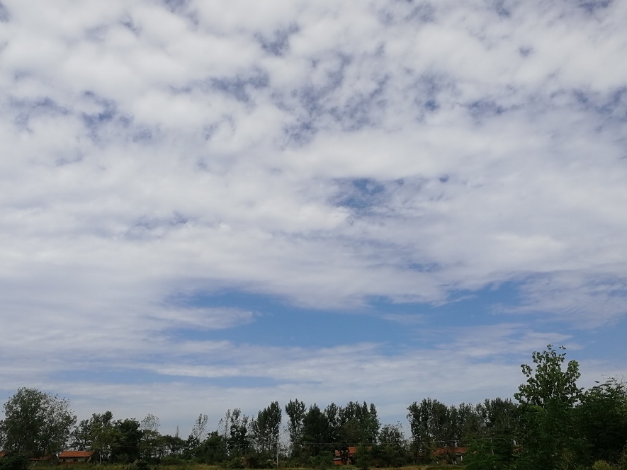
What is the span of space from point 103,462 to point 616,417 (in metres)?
60.7

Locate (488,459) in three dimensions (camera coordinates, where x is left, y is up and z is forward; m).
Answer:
(-6.32, -8.10, 17.70)

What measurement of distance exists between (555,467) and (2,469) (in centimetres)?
4124

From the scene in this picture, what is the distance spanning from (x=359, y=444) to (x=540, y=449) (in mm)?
56693

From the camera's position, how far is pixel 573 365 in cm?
3142

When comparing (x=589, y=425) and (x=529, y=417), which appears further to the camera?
(x=529, y=417)

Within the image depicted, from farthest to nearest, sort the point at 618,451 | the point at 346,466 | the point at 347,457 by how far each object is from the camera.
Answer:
the point at 347,457, the point at 346,466, the point at 618,451

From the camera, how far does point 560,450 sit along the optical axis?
1782cm

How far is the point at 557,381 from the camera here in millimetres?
31541

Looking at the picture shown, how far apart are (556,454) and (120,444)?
200ft

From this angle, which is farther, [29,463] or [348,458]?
[348,458]

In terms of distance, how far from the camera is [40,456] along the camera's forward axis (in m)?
78.3

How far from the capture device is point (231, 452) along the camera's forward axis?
74.8m

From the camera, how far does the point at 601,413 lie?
17487mm

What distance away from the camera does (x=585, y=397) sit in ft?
63.1

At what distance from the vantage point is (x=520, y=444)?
65.1 ft

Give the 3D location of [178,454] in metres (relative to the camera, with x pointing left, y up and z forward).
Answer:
(20.97, -33.90, 76.12)

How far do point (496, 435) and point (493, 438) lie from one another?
0.25m

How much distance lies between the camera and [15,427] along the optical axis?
7783cm

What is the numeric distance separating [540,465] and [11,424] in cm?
8557

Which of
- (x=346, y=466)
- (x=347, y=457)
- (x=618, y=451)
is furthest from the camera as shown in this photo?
(x=347, y=457)

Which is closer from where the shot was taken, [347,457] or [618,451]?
[618,451]

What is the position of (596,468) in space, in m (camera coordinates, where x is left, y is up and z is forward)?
(-8.63, -7.09, 14.93)
